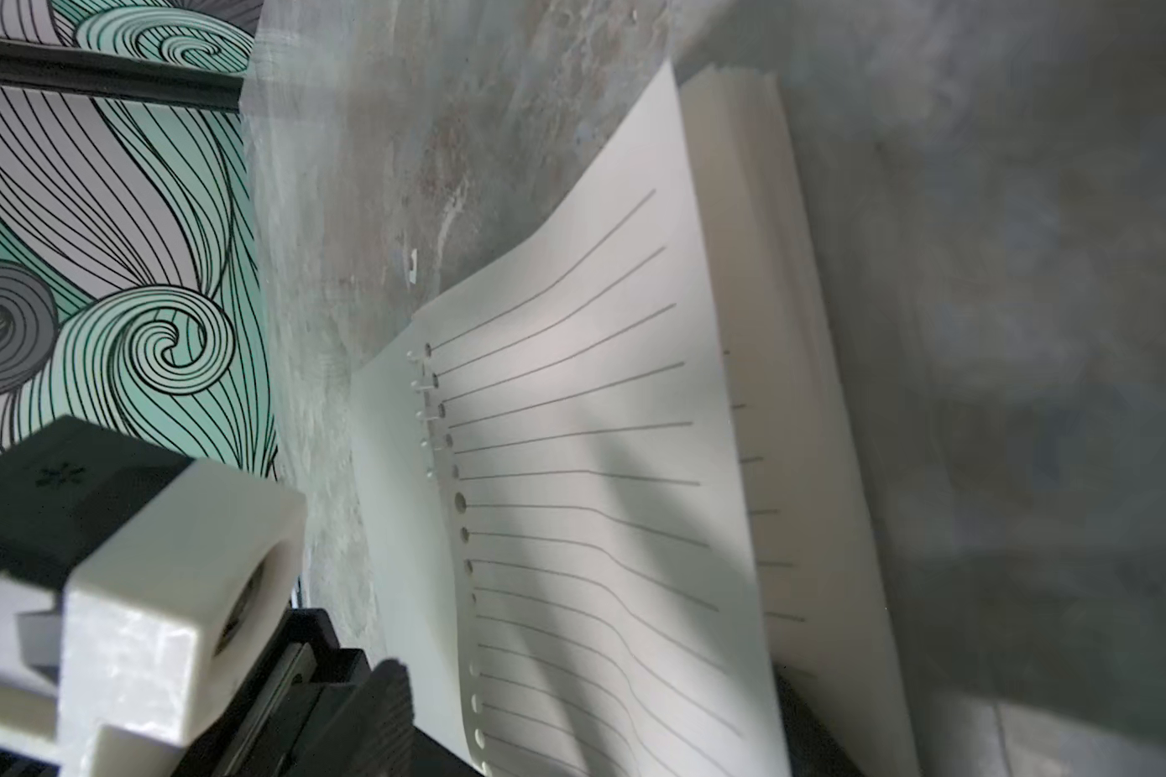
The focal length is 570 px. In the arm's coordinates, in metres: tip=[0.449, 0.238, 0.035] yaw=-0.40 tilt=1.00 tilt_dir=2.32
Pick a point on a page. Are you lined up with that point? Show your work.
Page: pixel (619, 706)
Where the gripper would land, going straight down: (674, 642)
Error right in the picture ~ -0.021 m
Error up in the picture ~ -0.027 m
Picture right, in the arm's axes = (cos(yaw), sin(yaw)) = (cos(-0.40), sin(-0.40)) = (0.921, -0.389)
Picture up, in the arm's axes = (-sin(yaw), cos(yaw)) = (0.389, 0.921)
Move = error right * picture right + error up * picture up = -0.021 * (0.921, -0.389) + (-0.027) * (0.389, 0.921) = (-0.030, -0.017) m
Target = tip + move = (0.449, 0.238) + (-0.030, -0.017) = (0.419, 0.221) m
Distance to move = sqrt((-0.030)**2 + (-0.017)**2) = 0.034 m
Lined up (within 0.02 m)? 0.034 >= 0.02, so no
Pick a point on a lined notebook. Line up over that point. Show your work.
Lined notebook: pixel (613, 508)
Where the gripper would land, going straight down: (674, 642)
Error right in the picture ~ -0.019 m
Error up in the picture ~ 0.019 m
Picture right, in the arm's axes = (cos(yaw), sin(yaw)) = (cos(-0.40), sin(-0.40)) = (0.921, -0.389)
Picture up, in the arm's axes = (-sin(yaw), cos(yaw)) = (0.389, 0.921)
Move = error right * picture right + error up * picture up = -0.019 * (0.921, -0.389) + 0.019 * (0.389, 0.921) = (-0.010, 0.025) m
Target = tip + move = (0.449, 0.238) + (-0.010, 0.025) = (0.439, 0.263) m
Distance to move = sqrt((-0.010)**2 + 0.025**2) = 0.027 m
Lined up to begin with (within 0.02 m)? 0.027 >= 0.02, so no
